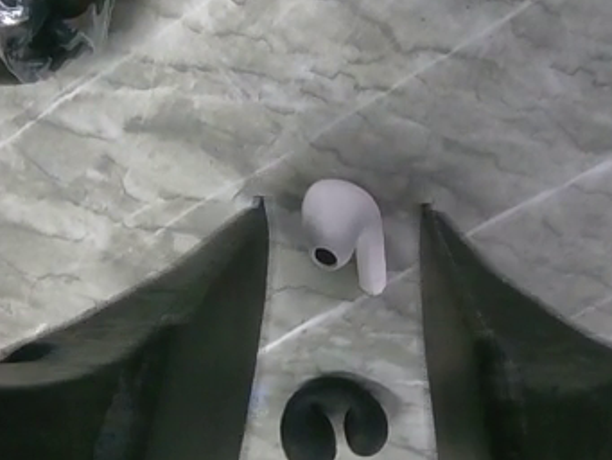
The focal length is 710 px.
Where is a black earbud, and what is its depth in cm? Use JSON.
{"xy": [329, 399], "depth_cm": 17.5}
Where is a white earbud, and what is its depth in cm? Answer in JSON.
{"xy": [341, 214], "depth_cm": 14.6}
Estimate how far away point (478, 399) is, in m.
0.066
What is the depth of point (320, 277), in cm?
16.5
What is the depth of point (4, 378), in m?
0.061
